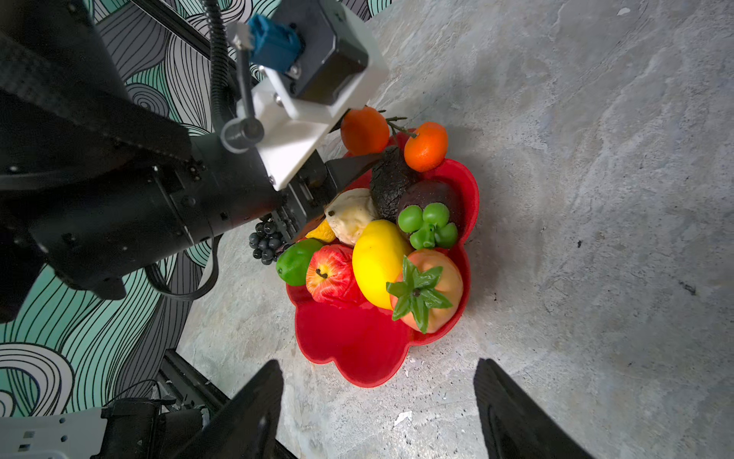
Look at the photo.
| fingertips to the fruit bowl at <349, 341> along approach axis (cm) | 13.3 |
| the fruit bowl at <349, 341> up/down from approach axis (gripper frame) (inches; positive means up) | -5.4 |
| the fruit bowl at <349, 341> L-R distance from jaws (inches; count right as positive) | -1.1 |
